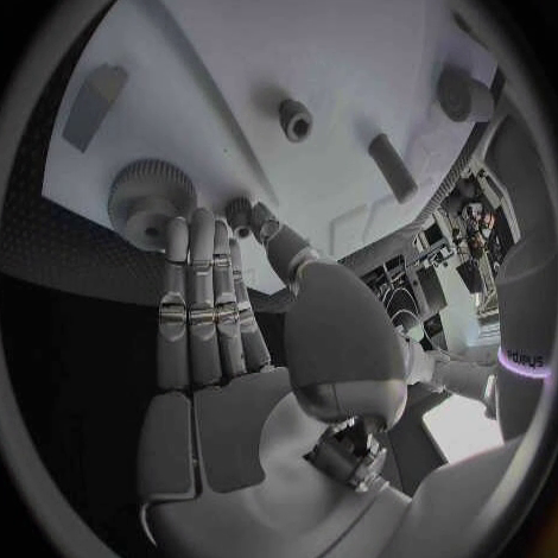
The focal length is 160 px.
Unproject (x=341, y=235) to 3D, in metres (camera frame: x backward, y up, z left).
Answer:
(-0.218, 0.050, -0.090)

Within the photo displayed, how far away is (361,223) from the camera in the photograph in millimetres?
208

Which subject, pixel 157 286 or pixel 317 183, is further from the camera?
pixel 157 286

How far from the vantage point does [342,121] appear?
7.0 cm

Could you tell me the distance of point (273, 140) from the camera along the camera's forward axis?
2.82 inches

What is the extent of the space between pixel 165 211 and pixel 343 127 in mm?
109

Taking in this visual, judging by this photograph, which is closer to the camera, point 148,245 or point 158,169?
point 158,169

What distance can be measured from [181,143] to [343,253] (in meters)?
0.30

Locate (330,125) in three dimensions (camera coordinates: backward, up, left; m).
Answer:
(-0.071, 0.068, -0.029)

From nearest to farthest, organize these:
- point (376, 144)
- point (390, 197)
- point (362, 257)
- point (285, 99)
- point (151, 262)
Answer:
1. point (285, 99)
2. point (376, 144)
3. point (151, 262)
4. point (390, 197)
5. point (362, 257)

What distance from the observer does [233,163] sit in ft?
0.29

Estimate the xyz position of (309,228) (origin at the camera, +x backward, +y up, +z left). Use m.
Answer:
(-0.188, 0.049, -0.037)

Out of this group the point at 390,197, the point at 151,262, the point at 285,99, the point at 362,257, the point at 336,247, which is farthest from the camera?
the point at 362,257

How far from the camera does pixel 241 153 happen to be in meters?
0.08

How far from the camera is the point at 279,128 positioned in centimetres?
6.7

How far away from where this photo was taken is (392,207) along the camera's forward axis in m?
0.20

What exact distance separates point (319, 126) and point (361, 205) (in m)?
0.13

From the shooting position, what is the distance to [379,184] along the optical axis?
14.7cm

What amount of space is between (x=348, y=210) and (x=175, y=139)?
184 mm

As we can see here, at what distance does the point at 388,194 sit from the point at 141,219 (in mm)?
248

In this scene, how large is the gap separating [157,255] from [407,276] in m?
1.45

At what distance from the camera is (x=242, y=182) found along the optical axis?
0.10 metres

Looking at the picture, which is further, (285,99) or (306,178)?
(306,178)
